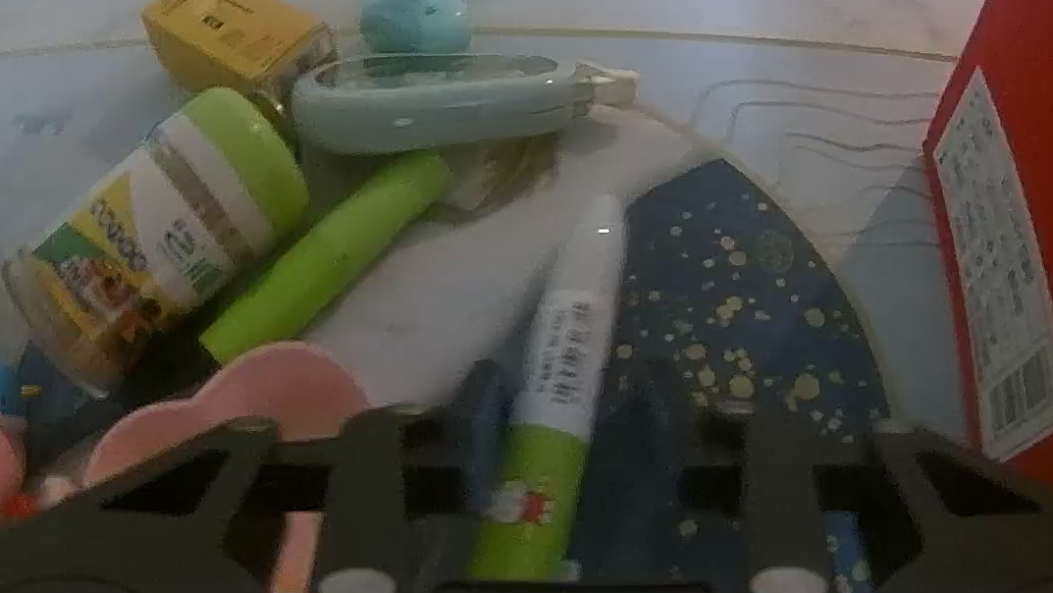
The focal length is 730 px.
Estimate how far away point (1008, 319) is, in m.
0.15
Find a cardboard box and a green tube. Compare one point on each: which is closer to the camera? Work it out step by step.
Cardboard box: pixel (218, 31), depth ~ 21.3 cm
Green tube: pixel (354, 235), depth ~ 18.8 cm
Depths: 18.8 < 21.3
Closer: green tube
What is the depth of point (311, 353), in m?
0.16
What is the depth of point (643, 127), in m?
0.23
